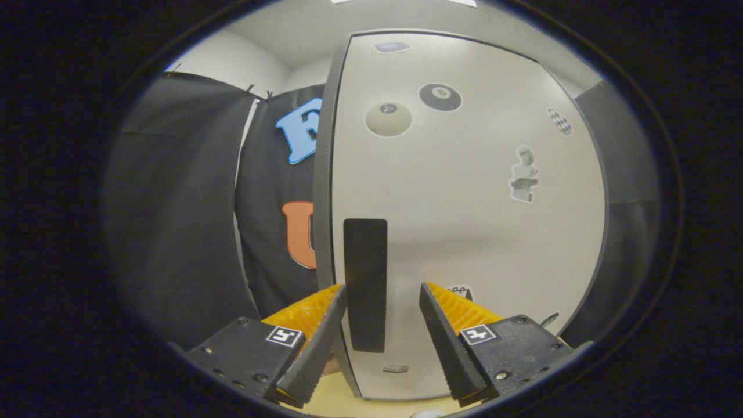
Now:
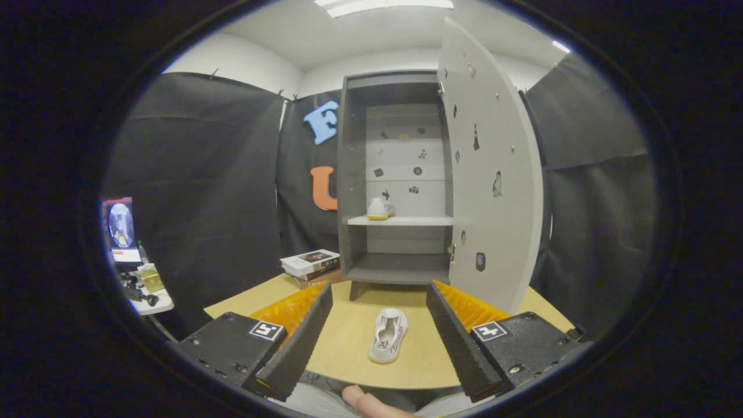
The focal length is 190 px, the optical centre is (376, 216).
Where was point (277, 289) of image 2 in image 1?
hidden
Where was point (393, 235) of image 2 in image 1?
hidden
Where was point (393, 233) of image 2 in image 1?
hidden
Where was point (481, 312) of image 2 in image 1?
on the gripper
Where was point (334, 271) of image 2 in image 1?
hidden
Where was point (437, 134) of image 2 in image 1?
hidden
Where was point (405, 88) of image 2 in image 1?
hidden
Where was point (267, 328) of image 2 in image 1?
on the gripper
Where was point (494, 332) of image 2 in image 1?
on the gripper
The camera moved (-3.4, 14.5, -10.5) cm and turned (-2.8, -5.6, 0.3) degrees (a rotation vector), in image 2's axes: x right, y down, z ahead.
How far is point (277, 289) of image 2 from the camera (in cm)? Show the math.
Same point in image 1: hidden, so can't triangulate
Depth by eye ≈ 63.9 cm
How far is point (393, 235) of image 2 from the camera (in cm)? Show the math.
Same point in image 1: hidden, so can't triangulate
Depth by eye ≈ 79.2 cm
